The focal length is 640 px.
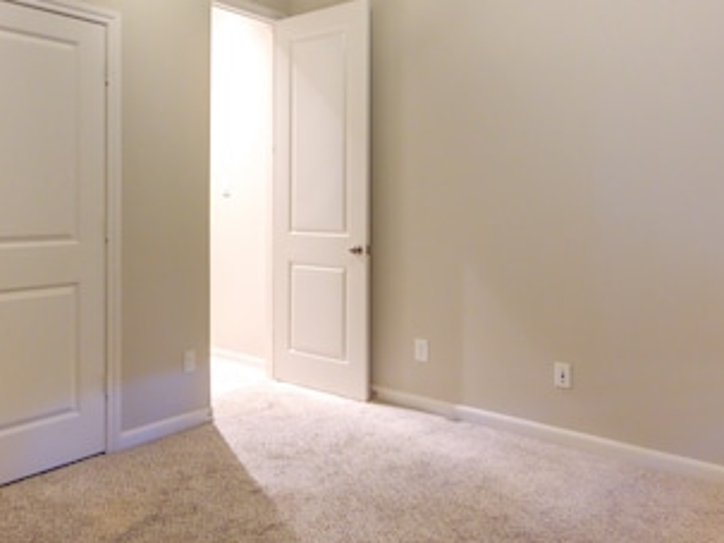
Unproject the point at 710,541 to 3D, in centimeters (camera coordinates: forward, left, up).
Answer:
(263, -117, -92)

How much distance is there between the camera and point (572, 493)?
2924 millimetres

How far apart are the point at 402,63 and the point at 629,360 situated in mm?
1944

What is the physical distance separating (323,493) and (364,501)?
0.54 feet

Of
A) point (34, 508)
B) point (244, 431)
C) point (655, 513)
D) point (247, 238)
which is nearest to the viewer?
point (34, 508)

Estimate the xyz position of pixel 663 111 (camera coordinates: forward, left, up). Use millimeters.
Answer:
(3103, -1299, 737)

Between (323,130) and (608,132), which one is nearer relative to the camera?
(608,132)

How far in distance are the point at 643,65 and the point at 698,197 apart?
63 centimetres

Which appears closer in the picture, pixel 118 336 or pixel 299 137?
pixel 118 336

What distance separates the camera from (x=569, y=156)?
3338 millimetres

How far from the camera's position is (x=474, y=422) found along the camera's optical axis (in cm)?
372

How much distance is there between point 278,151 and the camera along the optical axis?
13.4 feet

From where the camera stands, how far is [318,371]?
4113mm

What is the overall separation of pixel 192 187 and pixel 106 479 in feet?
4.69

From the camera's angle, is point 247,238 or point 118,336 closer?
point 118,336

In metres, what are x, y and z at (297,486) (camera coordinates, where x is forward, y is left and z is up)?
(2.76, 0.30, -0.88)

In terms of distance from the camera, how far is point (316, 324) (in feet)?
13.4

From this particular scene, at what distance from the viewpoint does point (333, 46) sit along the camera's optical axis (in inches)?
151

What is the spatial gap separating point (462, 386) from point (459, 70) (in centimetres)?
174

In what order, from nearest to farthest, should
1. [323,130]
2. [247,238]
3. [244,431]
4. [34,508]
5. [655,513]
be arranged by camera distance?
[34,508], [655,513], [244,431], [323,130], [247,238]

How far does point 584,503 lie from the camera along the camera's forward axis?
9.33 feet

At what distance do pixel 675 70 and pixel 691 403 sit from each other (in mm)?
1458

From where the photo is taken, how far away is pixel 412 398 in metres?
3.94
